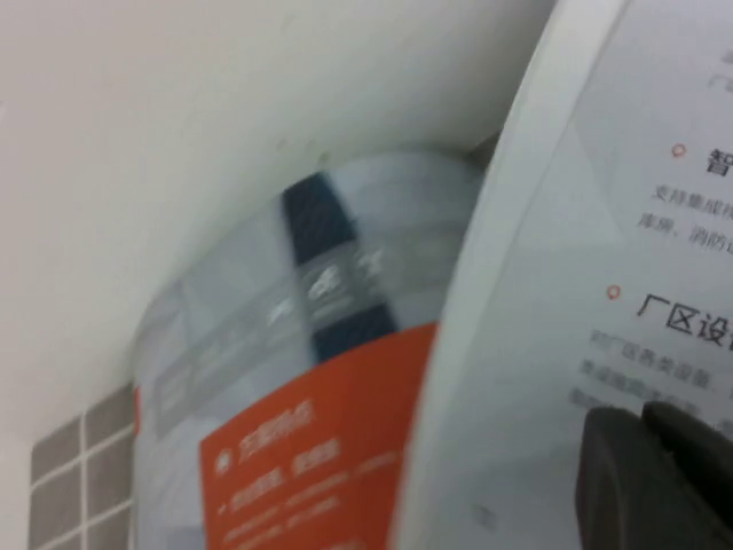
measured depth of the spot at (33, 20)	20.2 cm
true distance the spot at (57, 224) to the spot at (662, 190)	20.6 cm
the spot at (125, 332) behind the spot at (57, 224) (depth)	6.2 cm
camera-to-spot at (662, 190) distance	13.8 cm
